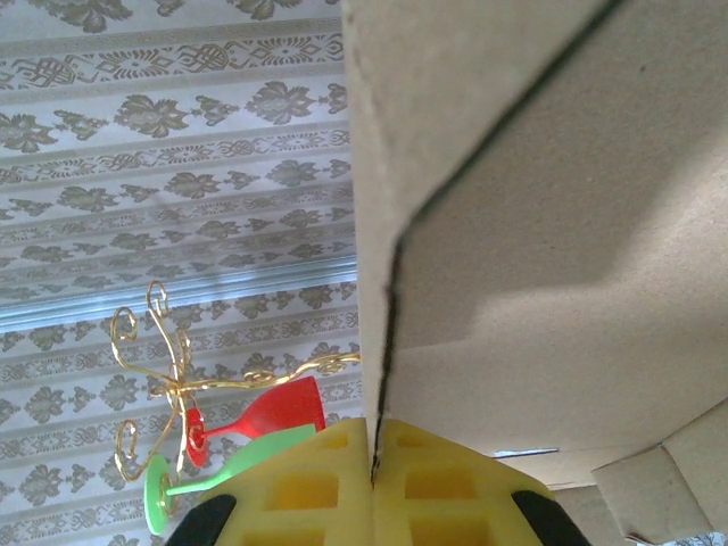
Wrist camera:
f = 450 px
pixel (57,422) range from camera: 32.7 inches.
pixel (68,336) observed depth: 34.8 inches.
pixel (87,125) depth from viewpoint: 17.9 inches.
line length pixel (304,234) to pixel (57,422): 23.2 inches.
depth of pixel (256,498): 2.4 inches.
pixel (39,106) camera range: 16.6 inches.
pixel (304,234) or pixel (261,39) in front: Pixel (261,39).
